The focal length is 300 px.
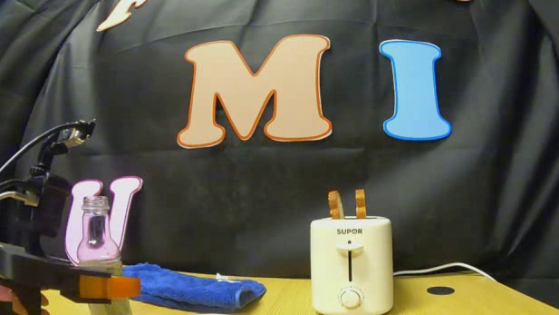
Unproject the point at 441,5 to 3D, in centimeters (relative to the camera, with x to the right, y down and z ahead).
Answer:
(46.2, -59.2, 72.4)

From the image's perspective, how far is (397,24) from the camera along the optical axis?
0.73 meters

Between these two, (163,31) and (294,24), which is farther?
(163,31)

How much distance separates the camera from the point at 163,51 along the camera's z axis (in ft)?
2.77

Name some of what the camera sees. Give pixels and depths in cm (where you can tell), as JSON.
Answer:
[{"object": "white toaster", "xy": [351, 265], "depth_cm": 39.4}, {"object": "bottle", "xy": [96, 232]}]

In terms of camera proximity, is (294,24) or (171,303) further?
(294,24)

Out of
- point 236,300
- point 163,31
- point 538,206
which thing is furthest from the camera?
point 163,31

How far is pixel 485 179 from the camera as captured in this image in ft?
1.98

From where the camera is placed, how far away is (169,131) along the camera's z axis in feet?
2.65

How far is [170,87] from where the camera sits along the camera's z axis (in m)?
0.82

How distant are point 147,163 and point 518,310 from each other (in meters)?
0.98

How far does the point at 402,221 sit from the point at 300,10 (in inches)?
29.64

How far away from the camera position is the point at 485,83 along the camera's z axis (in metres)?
0.65

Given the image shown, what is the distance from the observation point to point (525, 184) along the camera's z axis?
1.799ft

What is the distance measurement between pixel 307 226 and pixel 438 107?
1.636ft

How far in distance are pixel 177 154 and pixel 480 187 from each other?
0.83 meters

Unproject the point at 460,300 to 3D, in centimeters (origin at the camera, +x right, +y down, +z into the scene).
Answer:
(31.6, 28.8, 38.3)

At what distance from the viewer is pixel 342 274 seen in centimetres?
40.1
